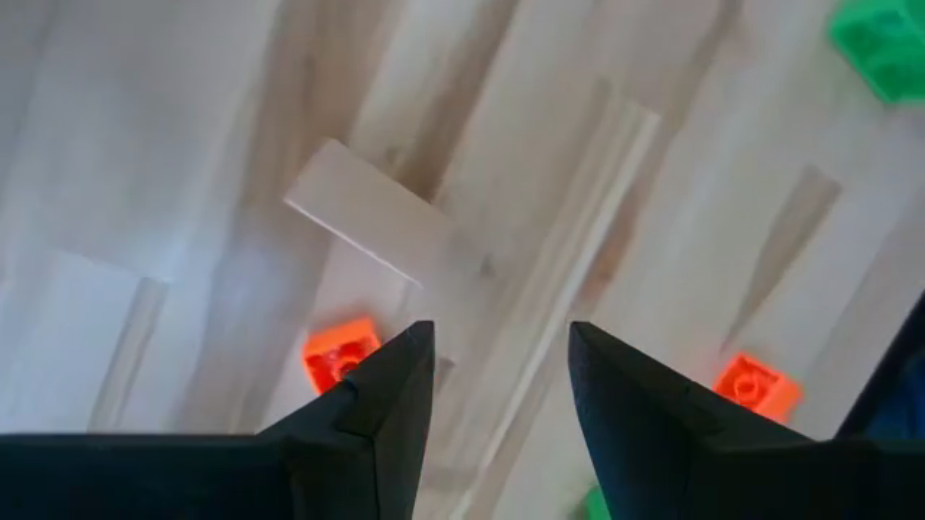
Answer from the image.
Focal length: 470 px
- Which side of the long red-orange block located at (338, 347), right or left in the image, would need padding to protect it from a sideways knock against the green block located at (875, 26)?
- right
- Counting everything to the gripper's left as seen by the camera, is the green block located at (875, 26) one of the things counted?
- no
